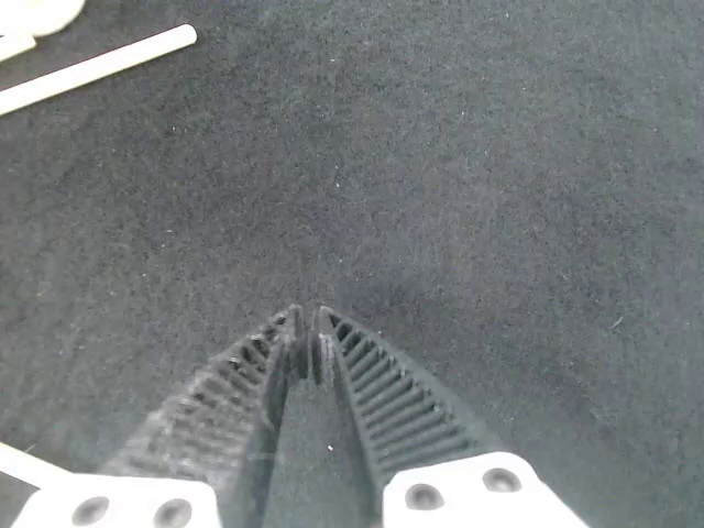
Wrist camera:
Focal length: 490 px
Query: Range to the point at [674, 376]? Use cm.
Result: Roughly 16.7 centimeters
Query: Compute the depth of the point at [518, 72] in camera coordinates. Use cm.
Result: Roughly 18.3 centimeters
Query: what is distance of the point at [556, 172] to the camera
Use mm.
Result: Roughly 177 millimeters
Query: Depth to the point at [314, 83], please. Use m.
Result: Roughly 0.174 meters
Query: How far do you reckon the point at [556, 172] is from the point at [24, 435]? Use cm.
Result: Roughly 18.7 centimeters
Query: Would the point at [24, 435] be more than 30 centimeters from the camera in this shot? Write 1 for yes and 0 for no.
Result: 0
